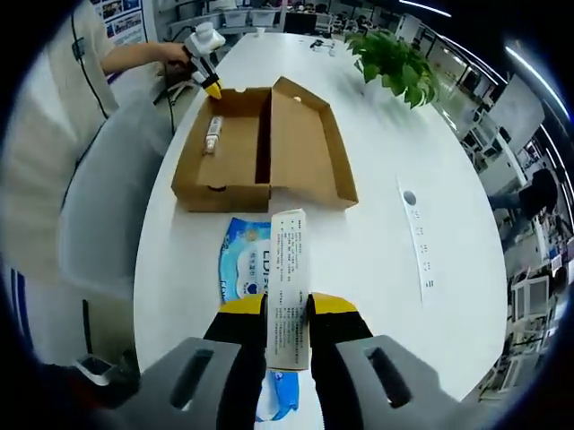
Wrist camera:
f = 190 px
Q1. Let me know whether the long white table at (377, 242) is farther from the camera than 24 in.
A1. no

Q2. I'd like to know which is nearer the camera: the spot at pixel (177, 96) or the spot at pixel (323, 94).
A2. the spot at pixel (323, 94)

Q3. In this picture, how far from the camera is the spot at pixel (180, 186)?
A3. 9.7 in

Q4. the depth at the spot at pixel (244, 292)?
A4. 9.6 in

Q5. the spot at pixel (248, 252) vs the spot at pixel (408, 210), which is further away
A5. the spot at pixel (408, 210)

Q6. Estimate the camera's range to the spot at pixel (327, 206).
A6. 14.0 in

